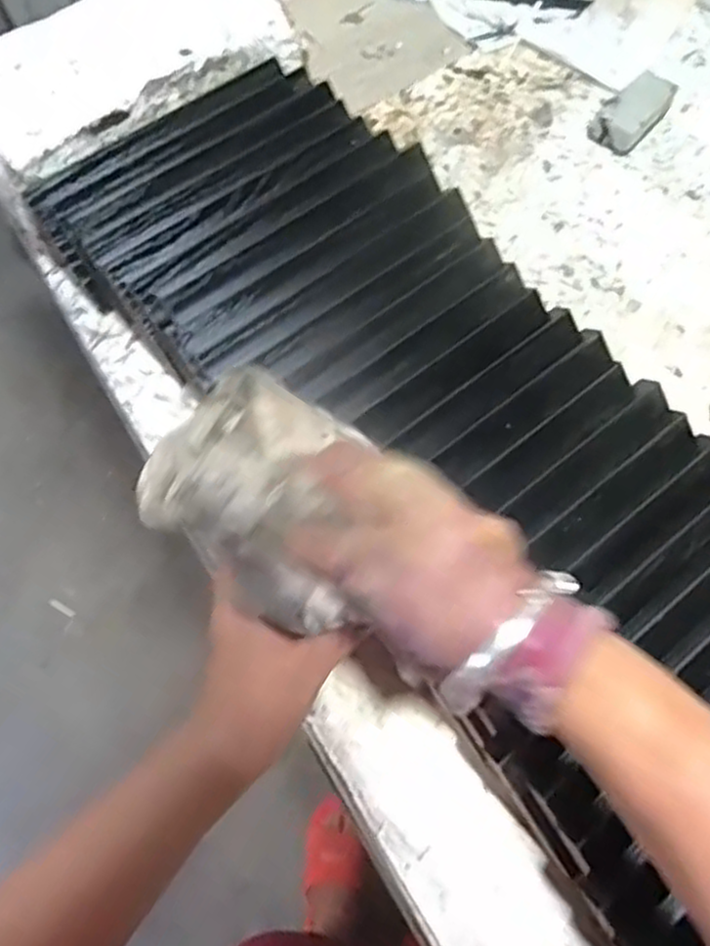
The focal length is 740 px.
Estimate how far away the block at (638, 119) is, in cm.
59.1
